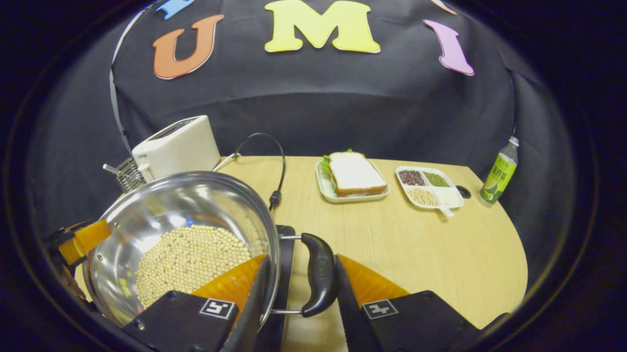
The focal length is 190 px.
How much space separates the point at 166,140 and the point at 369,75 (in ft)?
1.886

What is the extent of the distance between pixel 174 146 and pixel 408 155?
722 millimetres

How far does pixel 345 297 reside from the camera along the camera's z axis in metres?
0.081

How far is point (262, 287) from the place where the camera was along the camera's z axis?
91mm

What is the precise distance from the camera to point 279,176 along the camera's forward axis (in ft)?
1.397

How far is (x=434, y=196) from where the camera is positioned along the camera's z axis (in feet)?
1.130

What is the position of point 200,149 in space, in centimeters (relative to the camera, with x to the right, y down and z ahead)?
(-26.9, -7.9, 37.5)

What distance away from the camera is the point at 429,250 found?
244mm

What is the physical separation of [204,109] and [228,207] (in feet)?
1.627

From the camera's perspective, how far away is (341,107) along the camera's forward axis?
0.539 meters

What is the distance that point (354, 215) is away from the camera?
32.4 cm

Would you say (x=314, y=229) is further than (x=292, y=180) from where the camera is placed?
No

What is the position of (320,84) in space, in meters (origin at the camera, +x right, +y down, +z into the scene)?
(0.027, -0.320, 0.501)

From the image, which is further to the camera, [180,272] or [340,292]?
[180,272]

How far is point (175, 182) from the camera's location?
20.5 cm

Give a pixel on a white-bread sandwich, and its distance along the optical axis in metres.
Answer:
(353,175), 0.377 metres

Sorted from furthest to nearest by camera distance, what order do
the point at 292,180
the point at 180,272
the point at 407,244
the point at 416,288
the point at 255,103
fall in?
the point at 255,103 → the point at 292,180 → the point at 407,244 → the point at 416,288 → the point at 180,272

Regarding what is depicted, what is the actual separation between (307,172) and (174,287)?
382 millimetres
